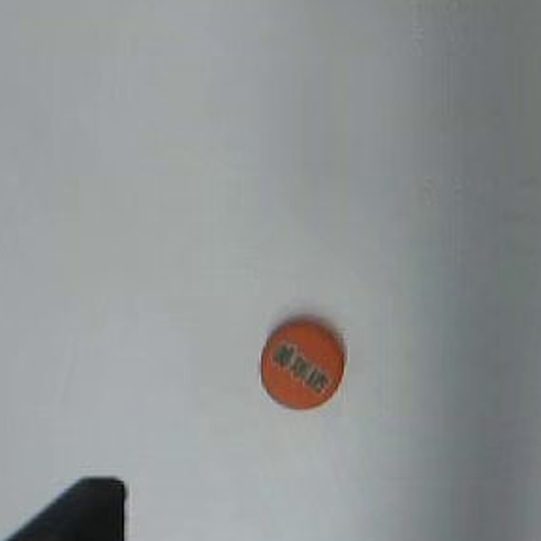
**What gripper opening do I need for the orange cap?
[A] 4.9 centimetres
[B] 1.7 centimetres
[C] 1.0 centimetres
[D] 2.9 centimetres**
[D]

**How far from the camera would you say the orange cap is?
[A] 32.3 centimetres
[B] 49.6 centimetres
[C] 76.0 centimetres
[D] 21.1 centimetres**
[A]

